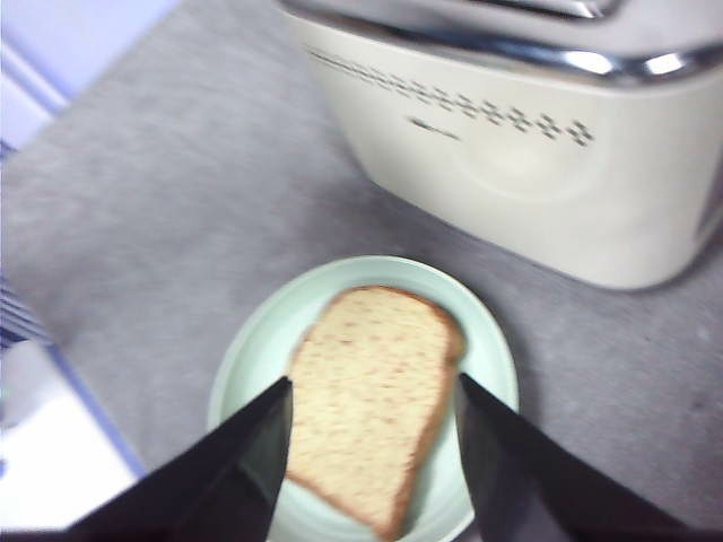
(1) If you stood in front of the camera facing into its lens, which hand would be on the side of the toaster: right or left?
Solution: left
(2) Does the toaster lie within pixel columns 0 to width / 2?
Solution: no
